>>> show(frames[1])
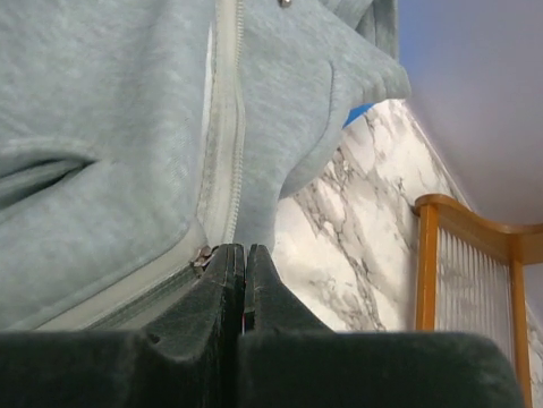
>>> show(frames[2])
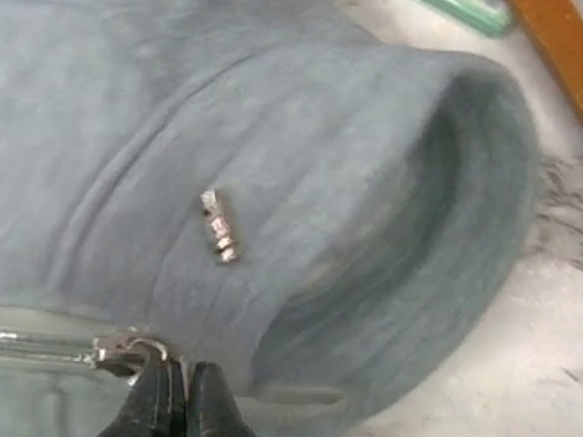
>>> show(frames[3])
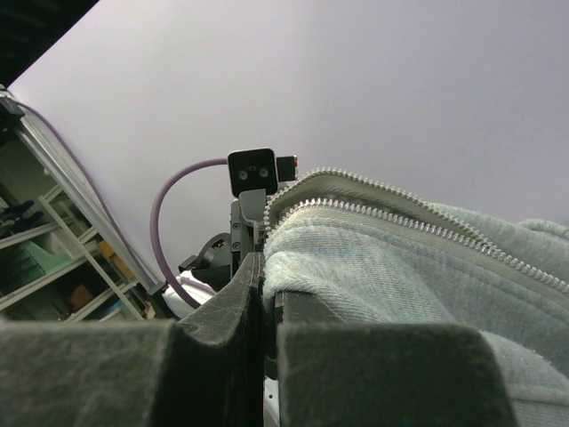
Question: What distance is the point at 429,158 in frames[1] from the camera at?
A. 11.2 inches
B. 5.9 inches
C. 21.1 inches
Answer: C.

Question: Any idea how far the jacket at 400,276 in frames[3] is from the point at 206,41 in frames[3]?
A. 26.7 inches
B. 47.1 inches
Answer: A.

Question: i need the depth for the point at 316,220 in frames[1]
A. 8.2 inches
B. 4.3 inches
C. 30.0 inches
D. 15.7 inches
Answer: D.

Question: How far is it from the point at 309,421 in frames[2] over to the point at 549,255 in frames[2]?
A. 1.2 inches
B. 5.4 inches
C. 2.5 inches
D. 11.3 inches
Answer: B.

